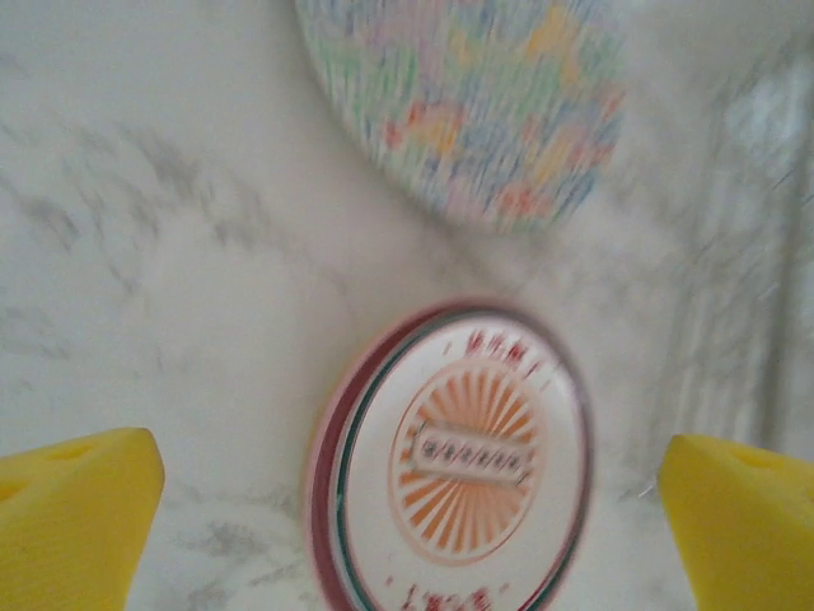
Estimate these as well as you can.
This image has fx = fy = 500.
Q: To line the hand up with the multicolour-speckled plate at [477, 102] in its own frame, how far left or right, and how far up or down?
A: 4.0 cm to the right / 2.9 cm up
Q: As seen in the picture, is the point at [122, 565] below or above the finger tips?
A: Below
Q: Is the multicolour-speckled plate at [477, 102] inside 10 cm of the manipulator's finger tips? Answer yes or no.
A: No
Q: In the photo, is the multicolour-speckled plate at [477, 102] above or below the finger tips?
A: Above
